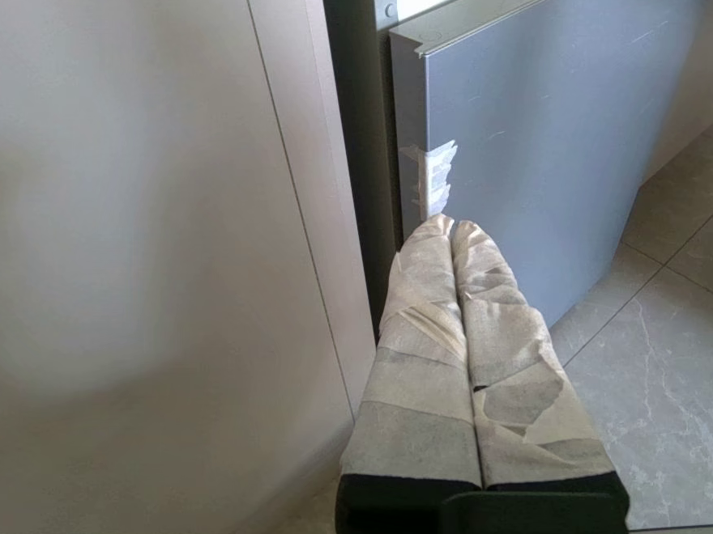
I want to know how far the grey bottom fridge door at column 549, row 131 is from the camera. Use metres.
0.62
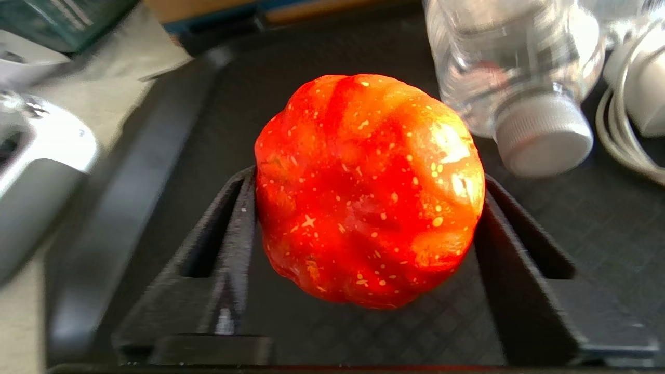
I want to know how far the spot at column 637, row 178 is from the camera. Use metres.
0.16
